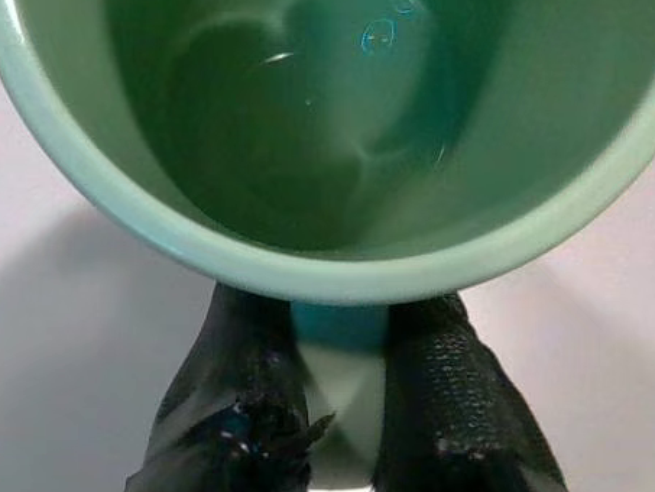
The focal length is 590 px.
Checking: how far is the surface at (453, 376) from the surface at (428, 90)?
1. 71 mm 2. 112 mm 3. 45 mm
1
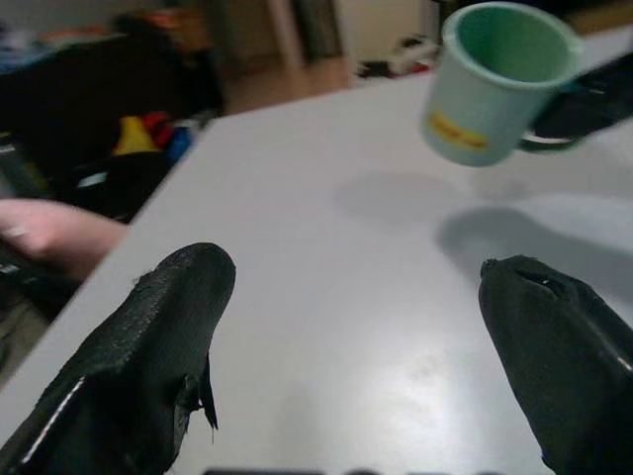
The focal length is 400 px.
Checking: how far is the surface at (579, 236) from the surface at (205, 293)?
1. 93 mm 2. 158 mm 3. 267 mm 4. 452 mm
3
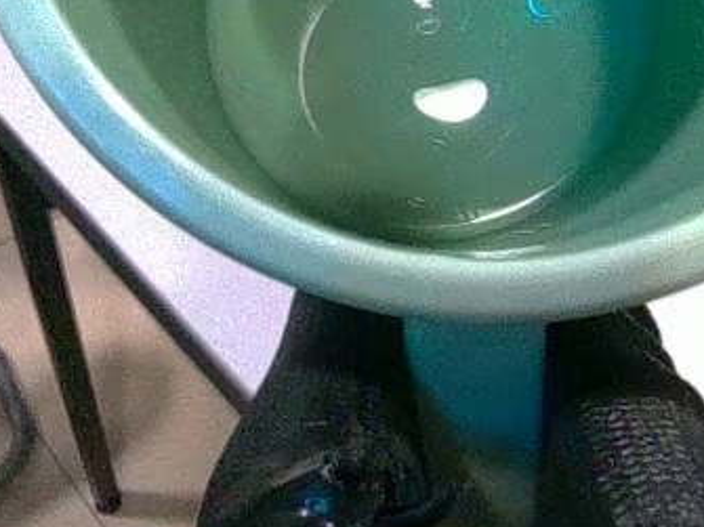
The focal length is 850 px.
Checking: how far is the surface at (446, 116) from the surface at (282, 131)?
21 mm
